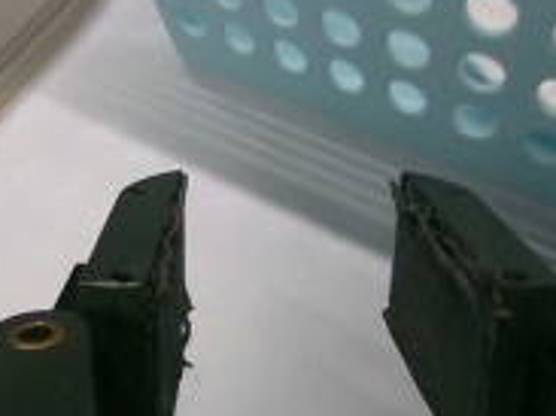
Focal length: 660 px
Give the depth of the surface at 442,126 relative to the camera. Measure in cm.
That's 14.5cm.
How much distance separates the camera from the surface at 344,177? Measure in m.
I'd say 0.161m.
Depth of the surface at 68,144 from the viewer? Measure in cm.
Maybe 17.9cm.
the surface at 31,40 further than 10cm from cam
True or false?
true
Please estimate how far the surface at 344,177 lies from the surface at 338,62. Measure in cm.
My estimate is 2.9cm.
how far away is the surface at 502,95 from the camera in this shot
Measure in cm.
I'd estimate 12.7cm.
